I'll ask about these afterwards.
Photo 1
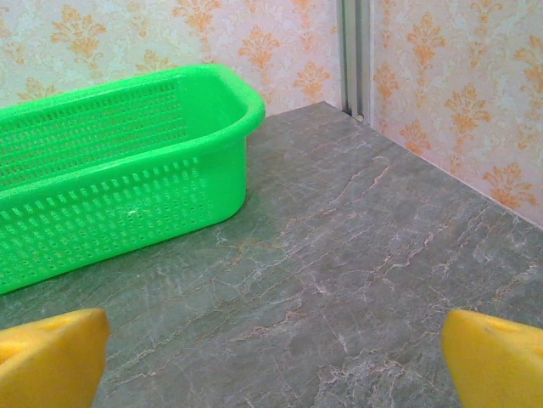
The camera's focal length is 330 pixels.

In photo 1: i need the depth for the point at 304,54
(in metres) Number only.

0.484

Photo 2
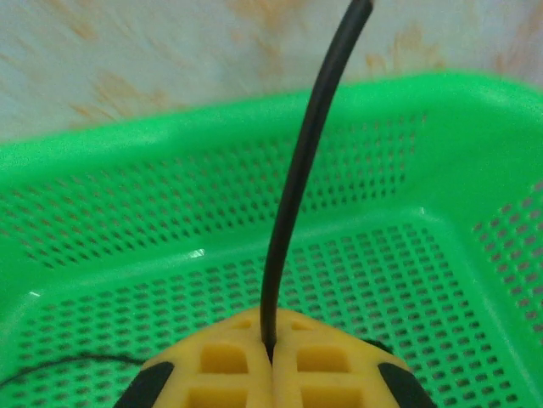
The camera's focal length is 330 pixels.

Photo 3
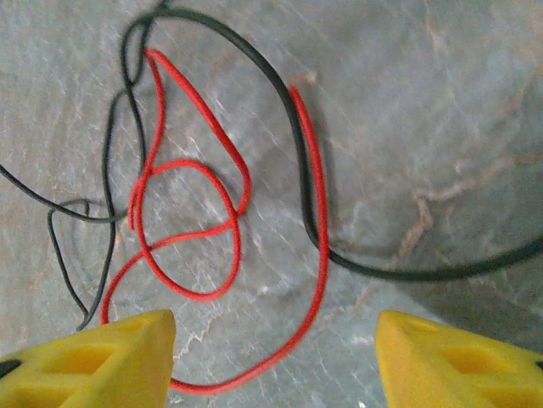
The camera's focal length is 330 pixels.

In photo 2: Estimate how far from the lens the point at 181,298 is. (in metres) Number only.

0.210

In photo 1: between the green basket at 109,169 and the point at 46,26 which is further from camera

point at 46,26

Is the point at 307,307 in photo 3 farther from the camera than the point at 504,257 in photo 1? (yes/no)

No.

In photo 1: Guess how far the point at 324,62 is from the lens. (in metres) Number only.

0.500

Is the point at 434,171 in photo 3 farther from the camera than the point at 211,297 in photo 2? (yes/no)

No.

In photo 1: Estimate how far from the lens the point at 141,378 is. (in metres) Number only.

0.197

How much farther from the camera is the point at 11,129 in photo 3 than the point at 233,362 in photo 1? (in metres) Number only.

0.120

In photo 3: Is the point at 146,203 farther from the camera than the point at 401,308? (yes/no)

Yes.

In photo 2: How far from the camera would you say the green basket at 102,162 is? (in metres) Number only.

0.159

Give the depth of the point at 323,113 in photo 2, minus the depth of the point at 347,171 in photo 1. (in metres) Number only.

-0.292

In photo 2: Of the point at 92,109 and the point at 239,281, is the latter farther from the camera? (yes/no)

Yes.

